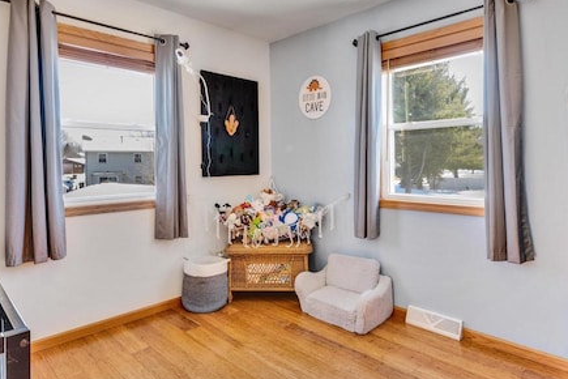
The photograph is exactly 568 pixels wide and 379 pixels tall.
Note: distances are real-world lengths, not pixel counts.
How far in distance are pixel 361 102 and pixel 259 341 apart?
6.16ft

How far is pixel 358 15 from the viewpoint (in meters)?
3.04

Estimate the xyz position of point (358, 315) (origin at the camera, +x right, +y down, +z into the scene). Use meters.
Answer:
(0.52, 0.87, 2.60)

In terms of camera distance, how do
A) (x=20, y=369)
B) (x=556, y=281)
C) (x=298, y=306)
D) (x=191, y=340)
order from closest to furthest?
(x=20, y=369) < (x=556, y=281) < (x=191, y=340) < (x=298, y=306)

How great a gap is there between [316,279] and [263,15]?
2.21m

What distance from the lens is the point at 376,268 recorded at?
2919 mm

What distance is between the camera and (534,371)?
2.10 meters

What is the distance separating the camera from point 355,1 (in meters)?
2.83

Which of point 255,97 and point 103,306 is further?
point 255,97

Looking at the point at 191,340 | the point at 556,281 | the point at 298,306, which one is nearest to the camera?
the point at 556,281

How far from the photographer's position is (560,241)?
213 cm

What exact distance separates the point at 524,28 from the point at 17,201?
10.4 ft

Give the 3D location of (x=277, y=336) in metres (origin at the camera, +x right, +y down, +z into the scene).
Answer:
(-0.04, 1.02, 2.61)

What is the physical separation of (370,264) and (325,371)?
101cm

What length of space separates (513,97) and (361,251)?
159cm

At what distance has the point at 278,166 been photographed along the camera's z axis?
3.81m

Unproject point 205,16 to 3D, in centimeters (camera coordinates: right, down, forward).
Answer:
(-64, -142, 314)

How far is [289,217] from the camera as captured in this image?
332 centimetres

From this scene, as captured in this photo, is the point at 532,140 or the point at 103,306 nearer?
the point at 532,140

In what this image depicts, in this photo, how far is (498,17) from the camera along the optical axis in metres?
2.20

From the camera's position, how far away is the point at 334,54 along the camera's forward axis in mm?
3219

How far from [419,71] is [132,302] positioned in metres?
2.79

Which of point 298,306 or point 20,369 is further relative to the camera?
point 298,306
